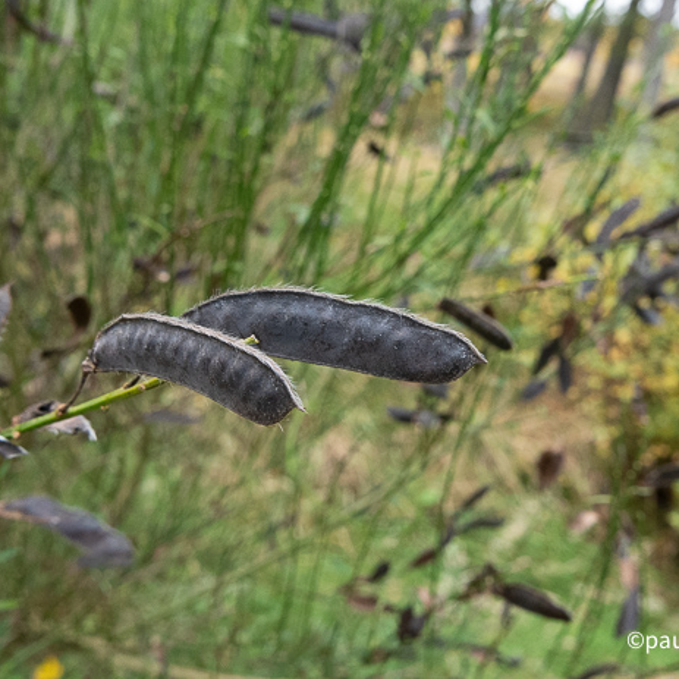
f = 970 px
[request] What's the range from the camera to the dried seed pod in background located at (340, 335)? Write numbers in words.
[reply] One hundred forty-one millimetres
[request] What's the depth of the point at (128, 345) in this frame? Write numbers in words.
[reply] One hundred forty-three millimetres
[request] Need depth of the point at (313, 308) from the camera. Write numbers in words.
[reply] One hundred forty-four millimetres
[request] The point at (338, 320) from the dried seed pod in background located at (340, 335), distance? Write numbers in words.
[reply] Two millimetres
[request] Judging from the image, how far is the point at (128, 345) from the point at (173, 349)? Write numbers in words.
[reply] Ten millimetres
[request] Is the gap between the camera and the point at (173, 349) smaller than 300 millimetres? True or false?
[reply] True
[request] What's the camera's distance to the point at (338, 320)? Write numbers in words.
[reply] One hundred forty-two millimetres
